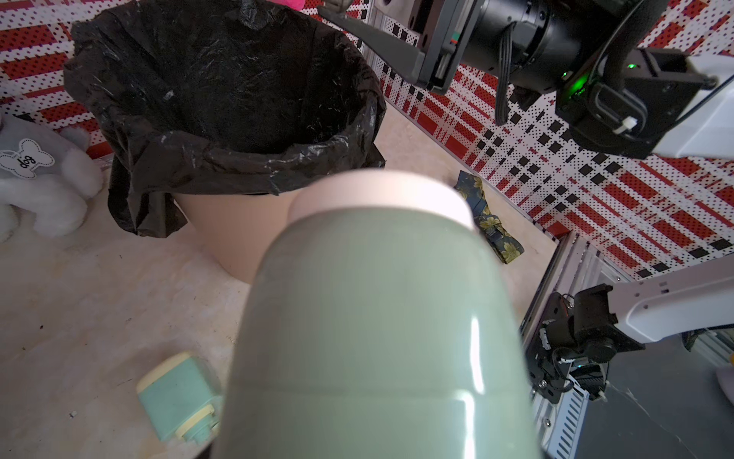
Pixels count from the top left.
### Distance of pixel x=607, y=224 from the lens? (in cm) Answer in a sentence.
Seen from the camera, pixel x=607, y=224 lies at a depth of 61 cm.

### Can you tell if pixel x=82, y=274 is closer to the camera than pixel x=183, y=361? (Y/N)
N.

### Tell me if pixel x=572, y=283 is nearer to the camera than 30 cm. (Y/N)
N.

### Along the viewing direction, how far away is pixel x=645, y=325? (in cm) Answer in a sentence.
Measured from the camera, pixel x=645, y=325 is 33 cm away.

### What's the 3D distance pixel x=154, y=77 to pixel x=645, y=325? (in cm) Answer in a sentence.
The distance from pixel x=154, y=77 to pixel x=645, y=325 is 61 cm.

### What's the distance from my viewpoint to pixel x=198, y=84? (in cm) Answer in a sentence.
The distance from the camera to pixel x=198, y=84 is 30 cm.

### Please estimate how far pixel x=82, y=274 lies from pixel x=198, y=84. (in cm) Answer in a sentence.
The real-world distance between pixel x=82, y=274 and pixel x=198, y=84 is approximately 31 cm.

